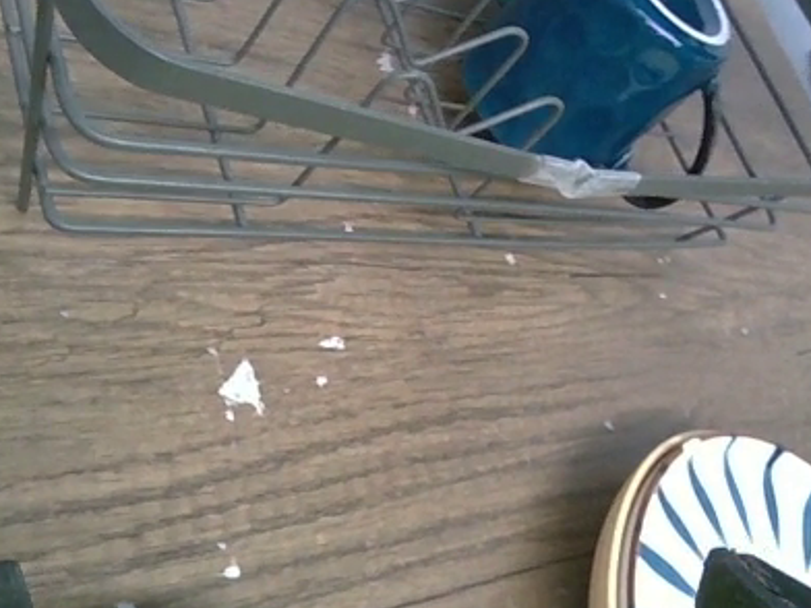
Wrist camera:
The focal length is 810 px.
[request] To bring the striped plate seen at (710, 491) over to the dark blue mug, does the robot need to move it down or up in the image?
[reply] Up
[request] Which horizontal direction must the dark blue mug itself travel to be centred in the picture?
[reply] Left
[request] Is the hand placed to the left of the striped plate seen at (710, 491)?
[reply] Yes
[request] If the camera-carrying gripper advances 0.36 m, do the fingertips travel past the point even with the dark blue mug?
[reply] Yes
